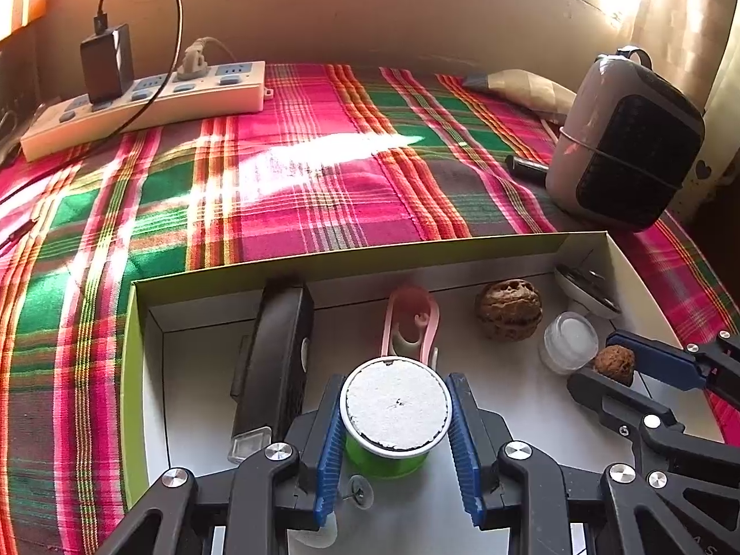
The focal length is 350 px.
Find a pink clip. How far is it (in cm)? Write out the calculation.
Pixel: (412, 312)
Endpoints: (385, 321), (437, 328)
Size in the image = sqrt((437 - 385)^2 + (328 - 321)^2) = 52 px
Physical size: about 2.0 cm
Distance from the camera = focal length * physical size / size in the image = 350 * 2.0 / 52 = 13.5 cm
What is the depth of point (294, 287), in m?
0.12
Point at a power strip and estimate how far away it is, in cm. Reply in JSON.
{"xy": [231, 88], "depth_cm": 22.7}
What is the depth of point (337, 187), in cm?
20.7
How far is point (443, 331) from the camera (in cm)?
15.8
